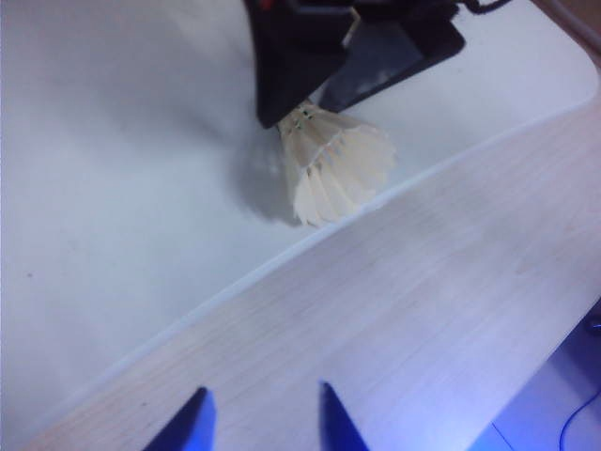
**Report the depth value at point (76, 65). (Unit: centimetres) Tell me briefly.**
Point (76, 65) is at a depth of 25.2 cm.

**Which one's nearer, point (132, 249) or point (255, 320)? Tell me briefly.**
Between point (132, 249) and point (255, 320), the one more in the foreground is point (132, 249).

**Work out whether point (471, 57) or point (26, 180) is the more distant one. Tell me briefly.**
Comparing how far point (471, 57) and point (26, 180) are from the camera, the farther is point (471, 57).

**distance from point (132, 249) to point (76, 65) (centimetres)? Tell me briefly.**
A string stretched from point (132, 249) to point (76, 65) would measure 12.4 cm.

